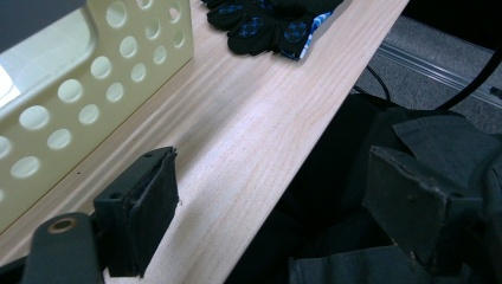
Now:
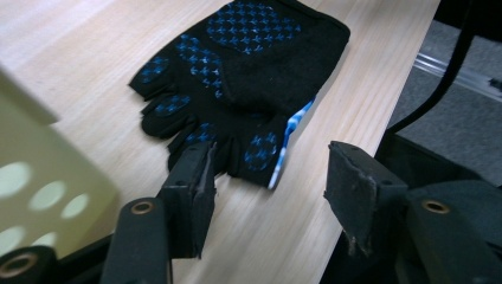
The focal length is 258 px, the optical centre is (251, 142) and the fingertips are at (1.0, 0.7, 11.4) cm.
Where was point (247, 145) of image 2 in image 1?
[286, 28]
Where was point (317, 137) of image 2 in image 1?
[333, 38]
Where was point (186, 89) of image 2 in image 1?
[240, 1]
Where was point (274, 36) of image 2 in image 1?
out of view
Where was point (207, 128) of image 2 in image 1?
[257, 20]
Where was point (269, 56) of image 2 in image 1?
out of view
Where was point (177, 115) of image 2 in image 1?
[234, 13]
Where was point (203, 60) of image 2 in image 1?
out of view
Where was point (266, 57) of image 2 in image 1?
out of view
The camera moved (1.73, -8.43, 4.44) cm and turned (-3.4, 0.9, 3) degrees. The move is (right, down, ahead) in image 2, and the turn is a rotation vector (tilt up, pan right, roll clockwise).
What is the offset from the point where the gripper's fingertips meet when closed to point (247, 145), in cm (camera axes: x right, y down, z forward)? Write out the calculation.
In image 1: (286, 28)
Lens distortion: small
Without the rotation = (286, 28) rotated by (3.4, -0.9, -3) degrees = (276, 8)
Shift in y = 8 - 145 = -137 px
Pixels from centre = 8 - 142 = -134 px
Depth = (focal length * move down - pixels from centre * move ahead) / shift = (258 * (-8.43) - (-134) * 4.44) / (-137) = (-2174.94 - (-594.96)) / (-137) = -1579.98 / (-137) = 11.5 cm
Right of the camera = (x - centre x) * depth / focal length = (247 - 251) * 11.5 / 258 = -0.2 cm
Down from the camera = (y - centre y) * depth / focal length = (145 - 142) * 11.5 / 258 = 0.1 cm
From the fingertips = (right, down, depth) - fingertips = (-0.2, 0.1, 11.5) - (1.0, 0.7, 11.4) = (-1.2, -0.6, 0.1) cm
Between the fingers? yes
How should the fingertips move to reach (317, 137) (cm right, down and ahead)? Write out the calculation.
In image 1: (333, 38)
Lens distortion: small
Without the rotation = (333, 38) rotated by (3.4, -0.9, -3) degrees = (325, 16)
Shift in y = 16 - 137 = -121 px
Pixels from centre = 16 - 142 = -126 px
Depth = (focal length * move down - pixels from centre * move ahead) / shift = (258 * (-8.43) - (-126) * 4.44) / (-121) = (-2174.94 - (-559.44)) / (-121) = -1615.5 / (-121) = 13.4 cm
Right of the camera = (x - centre x) * depth / focal length = (317 - 251) * 13.4 / 258 = 3.4 cm
Down from the camera = (y - centre y) * depth / focal length = (137 - 142) * 13.4 / 258 = -0.3 cm
From the fingertips = (right, down, depth) - fingertips = (3.4, -0.3, 13.4) - (1.0, 0.7, 11.4) = (2.4, -1.0, 2.0) cm
Between the fingers? no
